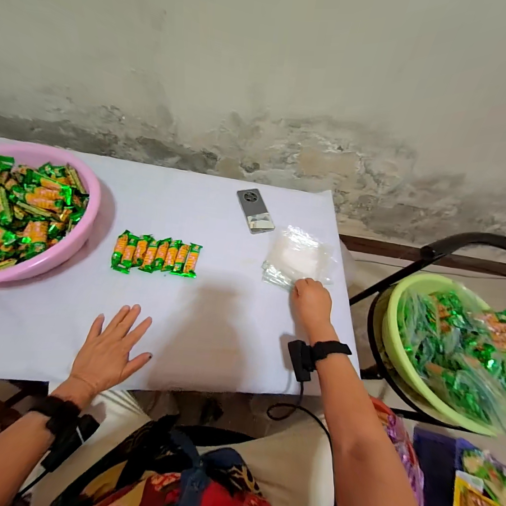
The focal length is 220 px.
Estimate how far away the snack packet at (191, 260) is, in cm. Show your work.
Edge pixels: (197, 244), (187, 277)
Real size: about 8.6 cm
Apparent size = sqrt((197 - 187)^2 + (277 - 244)^2) = 34 px
Depth = focal length * real size / apparent size = 220 * 8.6 / 34 = 55.6 cm
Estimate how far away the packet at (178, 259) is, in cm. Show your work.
Edge pixels: (187, 244), (175, 274)
Real size: about 8.0 cm
Apparent size = sqrt((187 - 175)^2 + (274 - 244)^2) = 32 px
Depth = focal length * real size / apparent size = 220 * 8.0 / 32 = 55.0 cm
